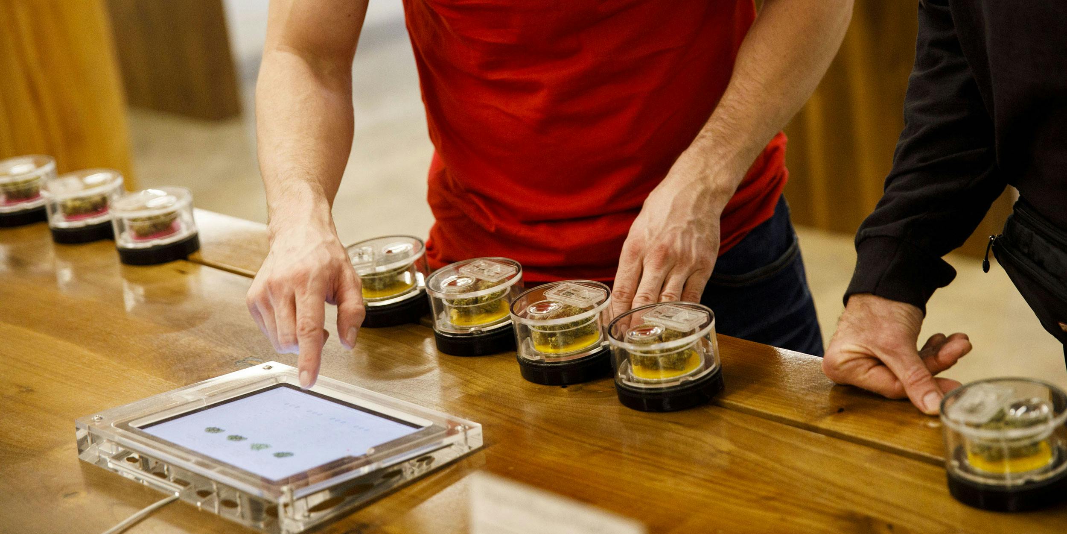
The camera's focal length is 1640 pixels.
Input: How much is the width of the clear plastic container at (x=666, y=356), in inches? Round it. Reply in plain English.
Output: The clear plastic container at (x=666, y=356) is roughly 3 inches across.
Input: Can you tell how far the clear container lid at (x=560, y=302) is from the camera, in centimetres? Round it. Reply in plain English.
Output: From where the picture was taken, the clear container lid at (x=560, y=302) is about 133 centimetres away.
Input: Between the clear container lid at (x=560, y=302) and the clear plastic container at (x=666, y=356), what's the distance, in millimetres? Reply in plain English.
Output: As the crow flies, the clear container lid at (x=560, y=302) to the clear plastic container at (x=666, y=356) is 127 millimetres.
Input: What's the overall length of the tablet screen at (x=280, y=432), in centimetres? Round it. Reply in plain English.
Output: The real-world length of the tablet screen at (x=280, y=432) comes to approximately 21 centimetres.
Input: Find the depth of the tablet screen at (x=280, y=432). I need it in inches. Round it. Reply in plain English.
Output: The tablet screen at (x=280, y=432) lies at roughly 49 inches from the camera.
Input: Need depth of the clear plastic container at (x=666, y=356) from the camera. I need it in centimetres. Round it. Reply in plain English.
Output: Relative to the camera, the clear plastic container at (x=666, y=356) sits at a depth of 124 centimetres.
